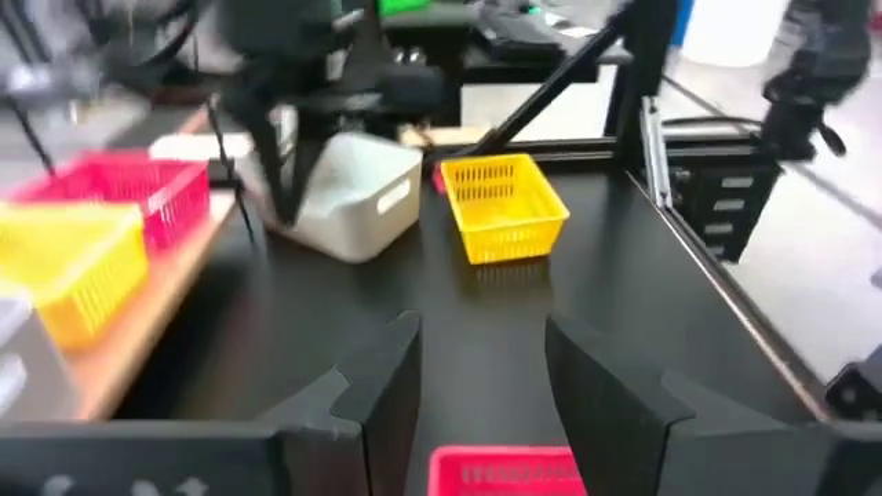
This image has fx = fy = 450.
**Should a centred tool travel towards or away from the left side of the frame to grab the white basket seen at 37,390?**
Towards

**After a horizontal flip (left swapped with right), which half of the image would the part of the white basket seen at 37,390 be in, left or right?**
Right

